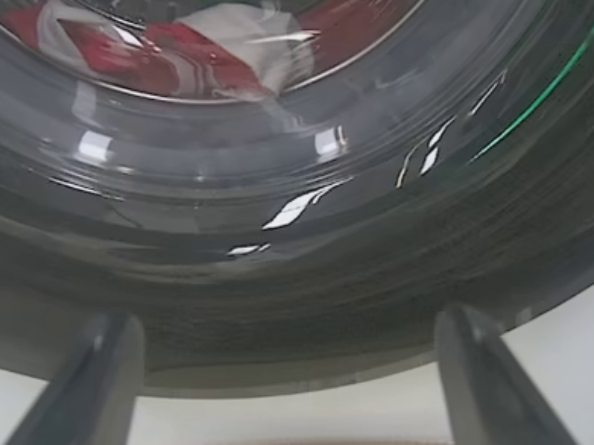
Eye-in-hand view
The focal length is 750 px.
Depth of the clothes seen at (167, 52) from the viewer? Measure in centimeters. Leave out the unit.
38.6
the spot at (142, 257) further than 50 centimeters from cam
nope
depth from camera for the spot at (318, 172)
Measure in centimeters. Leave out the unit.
36.8
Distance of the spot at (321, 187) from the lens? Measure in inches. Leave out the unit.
14.2
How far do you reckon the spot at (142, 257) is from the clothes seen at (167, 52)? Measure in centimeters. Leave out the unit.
11.3
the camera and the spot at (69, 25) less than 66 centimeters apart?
yep
